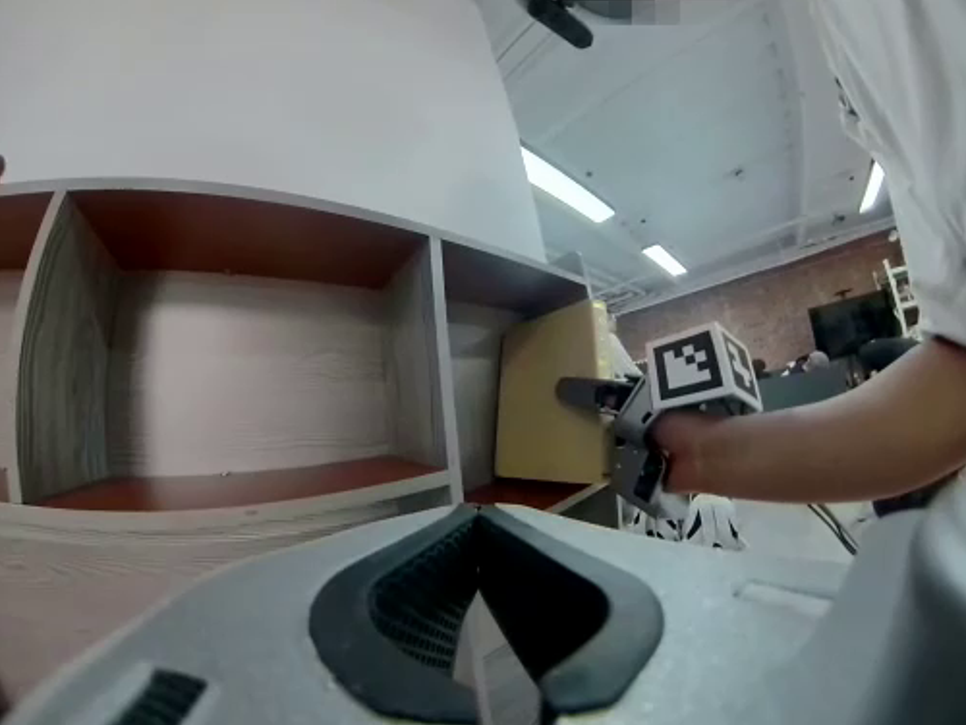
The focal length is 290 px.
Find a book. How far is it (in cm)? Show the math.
Location: (551, 395)
Edge pixels: (549, 480), (561, 310)
Size in the image = √((561 − 549)² + (480 − 310)²) = 170 px
Actual size ≈ 22.2 cm
Distance from the camera = focal length × actual size / size in the image = 290 × 22.2 / 170 = 37.9 cm
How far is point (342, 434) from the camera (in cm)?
29.9
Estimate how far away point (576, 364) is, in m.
0.348
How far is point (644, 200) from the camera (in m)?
2.456
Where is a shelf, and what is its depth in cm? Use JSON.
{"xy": [225, 495], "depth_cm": 15.3}
